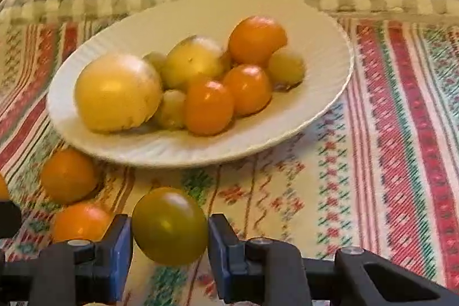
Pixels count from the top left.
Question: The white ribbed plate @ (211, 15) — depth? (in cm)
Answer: About 35.7 cm

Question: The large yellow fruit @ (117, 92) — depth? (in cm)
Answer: About 24.6 cm

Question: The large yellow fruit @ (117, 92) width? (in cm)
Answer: About 5.5 cm

